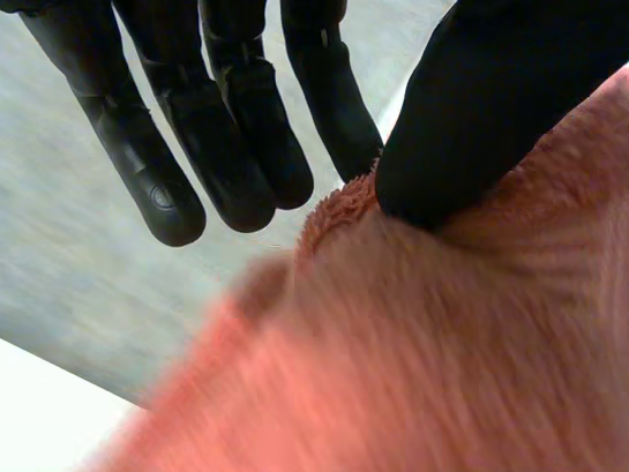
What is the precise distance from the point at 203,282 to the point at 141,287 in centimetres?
6.3

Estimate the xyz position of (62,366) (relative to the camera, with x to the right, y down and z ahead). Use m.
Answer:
(-0.252, 0.131, 0.441)

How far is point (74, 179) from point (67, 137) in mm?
40

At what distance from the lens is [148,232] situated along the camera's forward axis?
0.45 metres

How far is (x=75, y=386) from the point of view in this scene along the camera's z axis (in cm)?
41.2

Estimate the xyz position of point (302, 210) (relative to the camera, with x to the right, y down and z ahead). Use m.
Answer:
(-0.013, -0.028, 0.498)

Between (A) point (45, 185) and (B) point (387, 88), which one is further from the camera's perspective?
(B) point (387, 88)

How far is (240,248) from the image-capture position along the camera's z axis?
0.48 metres

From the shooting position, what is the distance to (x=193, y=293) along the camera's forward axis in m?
0.47

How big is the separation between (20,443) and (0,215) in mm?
215

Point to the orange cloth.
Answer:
(444, 353)

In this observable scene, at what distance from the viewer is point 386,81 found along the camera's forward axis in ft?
1.67

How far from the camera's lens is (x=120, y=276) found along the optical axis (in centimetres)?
44.8

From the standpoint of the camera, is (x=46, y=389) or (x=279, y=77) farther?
(x=279, y=77)

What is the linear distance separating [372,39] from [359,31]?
17 millimetres

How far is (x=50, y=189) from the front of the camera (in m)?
0.42

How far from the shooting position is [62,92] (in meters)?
0.41
